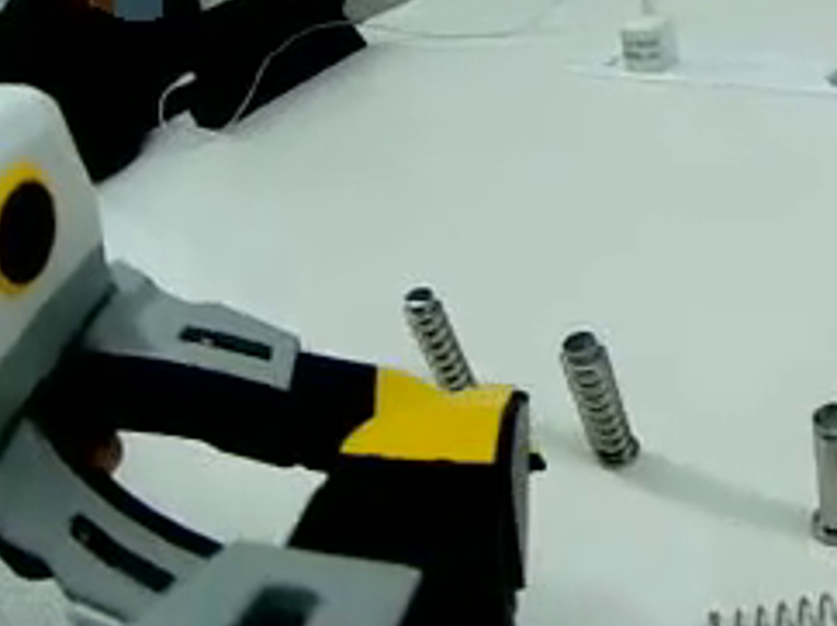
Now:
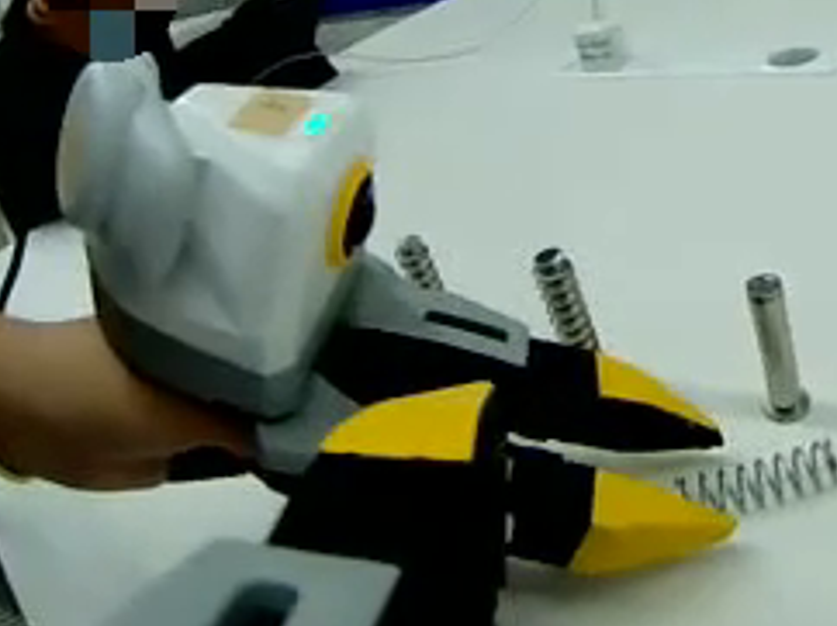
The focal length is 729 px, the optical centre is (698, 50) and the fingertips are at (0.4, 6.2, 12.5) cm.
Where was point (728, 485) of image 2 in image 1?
[767, 622]
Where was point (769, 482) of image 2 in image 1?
[811, 621]
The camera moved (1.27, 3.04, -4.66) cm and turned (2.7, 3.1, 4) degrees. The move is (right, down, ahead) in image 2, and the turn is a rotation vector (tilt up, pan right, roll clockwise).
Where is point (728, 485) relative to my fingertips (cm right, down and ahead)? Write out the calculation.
In image 1: (767, 622)
Lens distortion: too large to triangulate
Depth by eye ≈ 19.7 cm
Right of the camera ≈ 0.9 cm
Down from the camera ≈ 13.5 cm
Offset = (right, down, depth) − fingertips = (0.9, 13.5, 19.7) − (0.4, 6.2, 12.5) = (0.5, 7.3, 7.2) cm
Between the fingers? no
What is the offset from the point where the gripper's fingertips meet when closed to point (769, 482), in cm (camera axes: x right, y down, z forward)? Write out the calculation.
In image 1: (811, 621)
Lens distortion: too large to triangulate
Depth by eye ≈ 19.9 cm
Right of the camera ≈ 2.2 cm
Down from the camera ≈ 13.6 cm
Offset = (right, down, depth) − fingertips = (2.2, 13.6, 19.9) − (0.4, 6.2, 12.5) = (1.8, 7.4, 7.4) cm
Between the fingers? no
